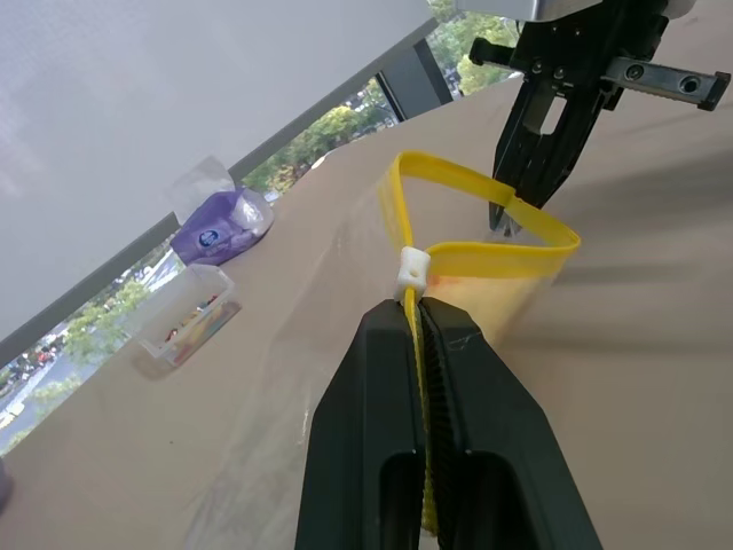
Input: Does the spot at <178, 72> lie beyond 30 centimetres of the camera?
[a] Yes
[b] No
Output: a
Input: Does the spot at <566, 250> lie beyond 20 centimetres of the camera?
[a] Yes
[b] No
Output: b
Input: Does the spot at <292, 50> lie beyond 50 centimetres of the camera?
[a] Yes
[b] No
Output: a
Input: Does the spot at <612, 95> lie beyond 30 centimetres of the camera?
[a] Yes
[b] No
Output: b
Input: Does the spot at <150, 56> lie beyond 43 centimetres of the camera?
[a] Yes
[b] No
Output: a
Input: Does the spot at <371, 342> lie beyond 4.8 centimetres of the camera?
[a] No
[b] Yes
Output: b
